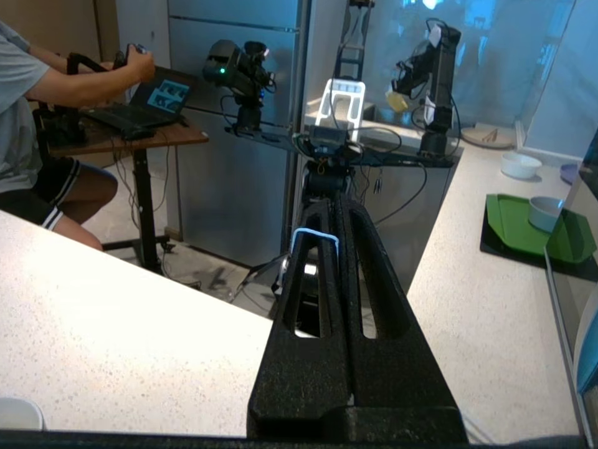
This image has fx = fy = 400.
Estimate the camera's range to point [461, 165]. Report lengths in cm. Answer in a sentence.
Point [461, 165] has a depth from the camera of 125.0cm.

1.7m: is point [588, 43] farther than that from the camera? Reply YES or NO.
NO

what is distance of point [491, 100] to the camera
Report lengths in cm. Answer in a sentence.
Point [491, 100] appears at a camera distance of 163.2cm.

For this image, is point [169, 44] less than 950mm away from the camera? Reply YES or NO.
NO

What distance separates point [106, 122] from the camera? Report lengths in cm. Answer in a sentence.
Point [106, 122] lies at roughly 145.1cm from the camera.

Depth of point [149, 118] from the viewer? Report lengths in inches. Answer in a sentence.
Along the camera's viewing axis, point [149, 118] is 60.0in out.

